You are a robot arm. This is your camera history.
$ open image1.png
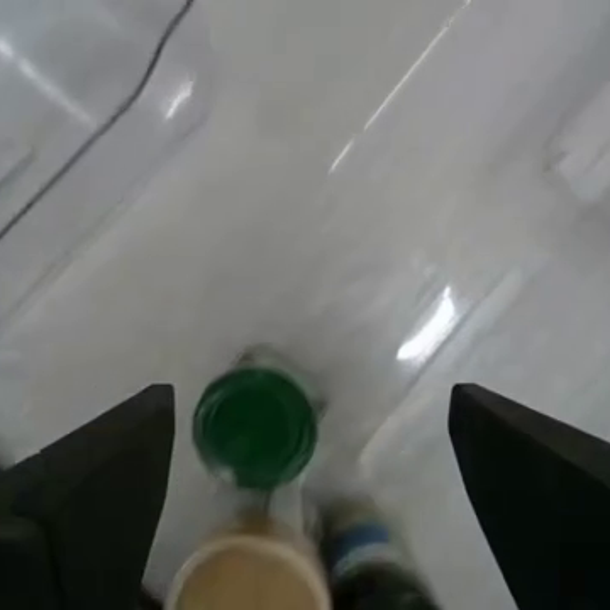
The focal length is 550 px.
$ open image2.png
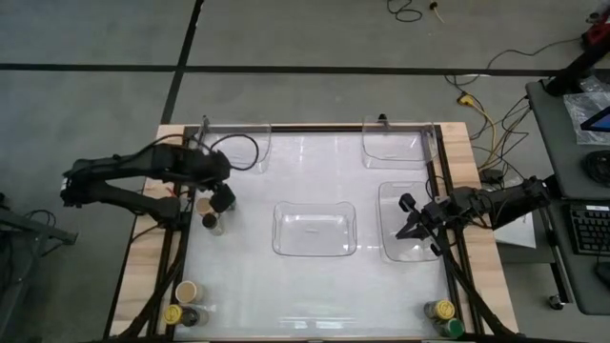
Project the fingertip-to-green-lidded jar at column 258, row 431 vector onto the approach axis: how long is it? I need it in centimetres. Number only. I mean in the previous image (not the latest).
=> 7.1
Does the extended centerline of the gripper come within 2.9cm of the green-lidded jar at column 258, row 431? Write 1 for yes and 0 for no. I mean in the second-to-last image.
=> 0
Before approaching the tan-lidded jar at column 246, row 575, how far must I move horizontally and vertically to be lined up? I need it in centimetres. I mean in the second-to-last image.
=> left 1.6, then down 9.6
